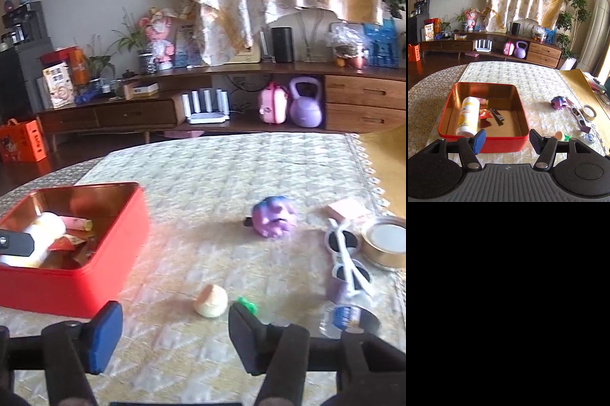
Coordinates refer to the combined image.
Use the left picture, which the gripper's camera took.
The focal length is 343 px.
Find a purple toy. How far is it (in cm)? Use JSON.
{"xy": [271, 217], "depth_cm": 37.4}
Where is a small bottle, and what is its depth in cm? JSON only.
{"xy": [349, 318], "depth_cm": 25.8}
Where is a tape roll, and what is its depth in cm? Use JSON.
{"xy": [392, 242], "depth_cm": 31.9}
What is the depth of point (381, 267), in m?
0.317
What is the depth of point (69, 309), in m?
0.330
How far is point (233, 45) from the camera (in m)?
1.733
